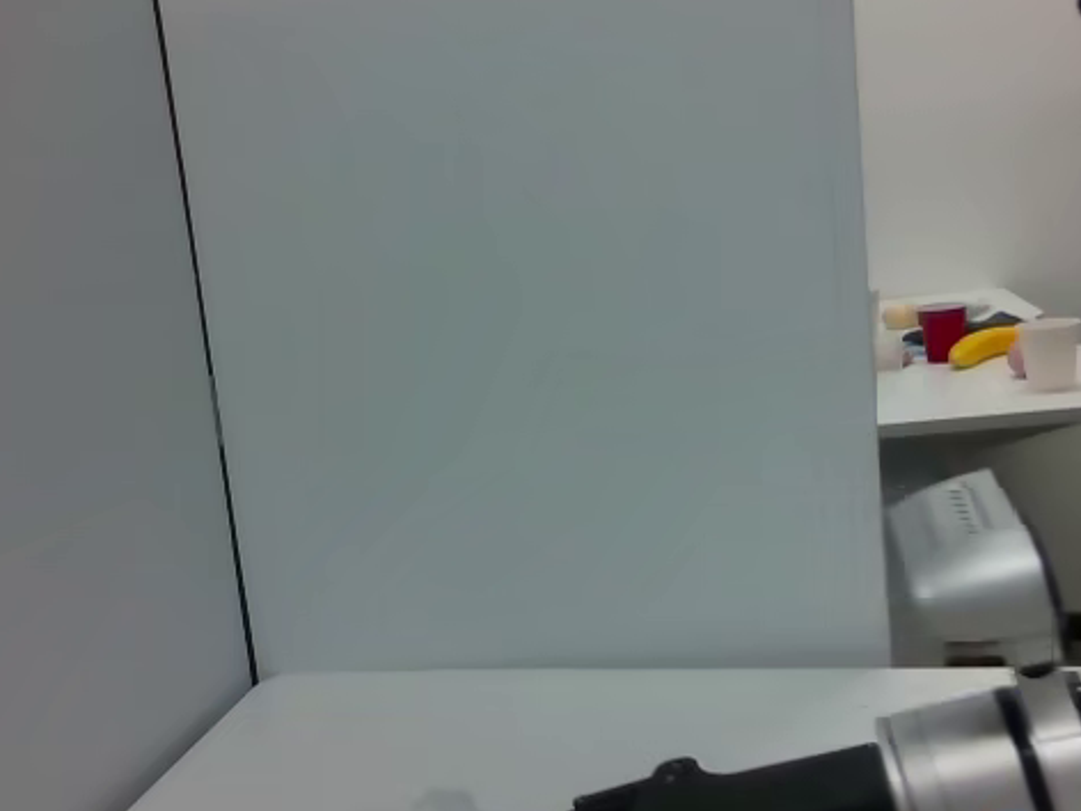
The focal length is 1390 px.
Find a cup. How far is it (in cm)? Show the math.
Pixel: (1047, 340)
Edge pixels: (1048, 319), (1048, 390)
Apparent span = 390 - 319 = 71 px
Real span ≈ 8.9 cm
Depth = focal length * real span / apparent span = 1390 * 8.9 / 71 = 174.2 cm
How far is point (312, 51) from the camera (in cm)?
81.7
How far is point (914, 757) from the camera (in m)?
0.475
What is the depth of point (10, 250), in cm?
67.6
